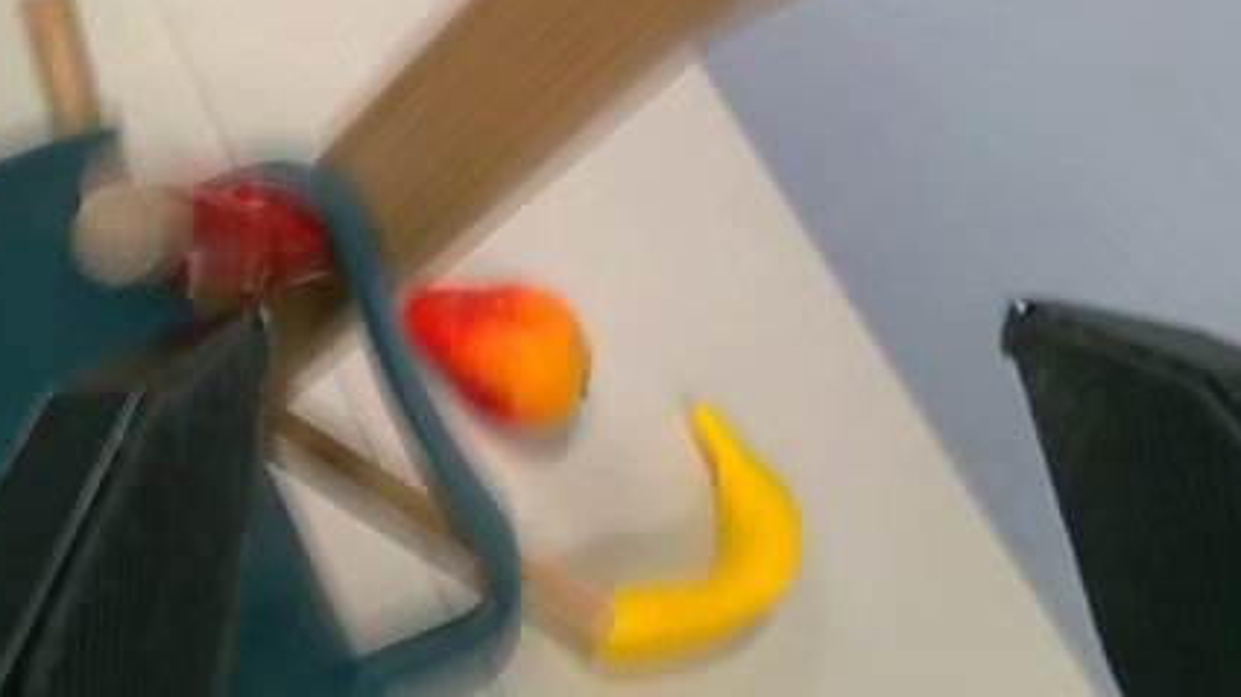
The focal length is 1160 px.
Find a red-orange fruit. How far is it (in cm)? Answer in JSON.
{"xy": [499, 352], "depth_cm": 39.7}
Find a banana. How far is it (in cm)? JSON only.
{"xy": [759, 549], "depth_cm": 43.1}
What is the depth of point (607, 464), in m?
0.430
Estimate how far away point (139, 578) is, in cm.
7.2
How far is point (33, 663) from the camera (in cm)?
6.0
